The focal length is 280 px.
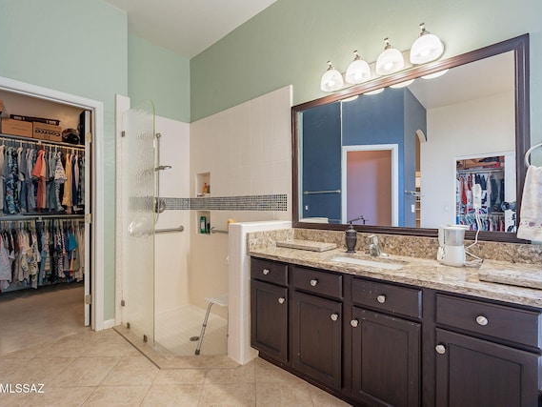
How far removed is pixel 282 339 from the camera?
182cm

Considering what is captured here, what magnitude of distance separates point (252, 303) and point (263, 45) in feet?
7.61

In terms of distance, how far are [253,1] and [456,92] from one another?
193cm

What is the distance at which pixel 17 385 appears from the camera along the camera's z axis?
5.65 ft

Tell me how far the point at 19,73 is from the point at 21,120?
1.90m

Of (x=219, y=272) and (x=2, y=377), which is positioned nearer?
(x=2, y=377)

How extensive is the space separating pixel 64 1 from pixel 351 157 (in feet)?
9.02

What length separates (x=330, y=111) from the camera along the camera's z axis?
2176mm

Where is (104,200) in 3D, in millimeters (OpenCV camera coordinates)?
(-1565, -27, 2549)

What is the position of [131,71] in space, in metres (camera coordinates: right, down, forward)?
(-1.52, -1.43, 2.98)

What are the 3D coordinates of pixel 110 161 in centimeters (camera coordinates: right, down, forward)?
(-154, -40, 261)

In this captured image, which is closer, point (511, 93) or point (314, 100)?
point (511, 93)

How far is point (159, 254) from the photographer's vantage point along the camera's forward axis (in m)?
3.13

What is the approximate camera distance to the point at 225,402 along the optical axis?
1606 millimetres

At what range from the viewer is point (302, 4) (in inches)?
90.5

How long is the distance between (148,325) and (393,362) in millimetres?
1878

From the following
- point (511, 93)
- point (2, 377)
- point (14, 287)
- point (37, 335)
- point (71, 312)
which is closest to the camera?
point (511, 93)

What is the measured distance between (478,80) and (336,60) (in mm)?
948

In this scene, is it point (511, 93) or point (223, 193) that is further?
point (223, 193)

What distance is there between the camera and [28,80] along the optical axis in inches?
84.2

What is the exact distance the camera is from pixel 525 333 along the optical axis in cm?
102

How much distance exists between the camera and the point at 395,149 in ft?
6.11

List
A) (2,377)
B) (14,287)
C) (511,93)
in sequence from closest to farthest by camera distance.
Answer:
1. (511,93)
2. (2,377)
3. (14,287)
